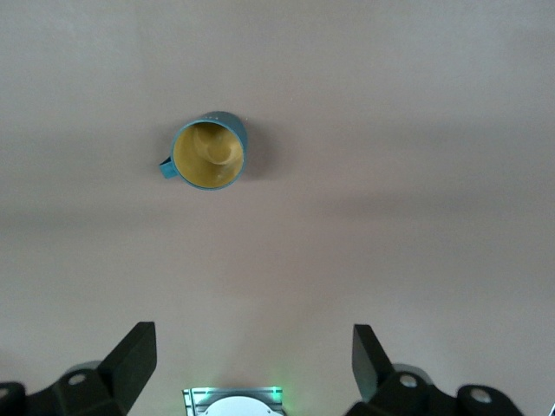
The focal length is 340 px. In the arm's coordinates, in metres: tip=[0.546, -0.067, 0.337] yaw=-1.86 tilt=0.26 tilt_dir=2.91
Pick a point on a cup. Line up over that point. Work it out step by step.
Cup: pixel (209, 146)
Going straight down, the gripper lands at: (265, 163)
Error right in the picture ≈ -0.077 m
Error up in the picture ≈ 0.025 m
Picture right, in the arm's axes = (cos(yaw), sin(yaw)) = (cos(-1.86), sin(-1.86)) = (-0.285, -0.958)
Picture up, in the arm's axes = (-sin(yaw), cos(yaw)) = (0.958, -0.285)
Move = error right × picture right + error up × picture up = -0.077 × (-0.285, -0.958) + 0.025 × (0.958, -0.285) = (0.046, 0.067) m
Target = tip + move = (0.546, -0.067) + (0.046, 0.067) = (0.592, 0.000) m
Length of the move = √(0.046² + 0.067²) = 0.081 m
Already lined up (within 0.02 m)? 0.081 ≥ 0.02, so no
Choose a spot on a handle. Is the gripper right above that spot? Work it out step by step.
Handle: pixel (168, 169)
Going straight down, the gripper lands at: (265, 163)
Error right in the picture ≈ -0.113 m
Error up in the picture ≈ 0.014 m
Picture right, in the arm's axes = (cos(yaw), sin(yaw)) = (cos(-1.86), sin(-1.86)) = (-0.285, -0.958)
Picture up, in the arm's axes = (-sin(yaw), cos(yaw)) = (0.958, -0.285)
Move = error right × picture right + error up × picture up = -0.113 × (-0.285, -0.958) + 0.014 × (0.958, -0.285) = (0.046, 0.104) m
Target = tip + move = (0.546, -0.067) + (0.046, 0.104) = (0.592, 0.037) m
Length of the move = √(0.046² + 0.104²) = 0.114 m
Lined up (within 0.02 m)? 0.114 ≥ 0.02, so no
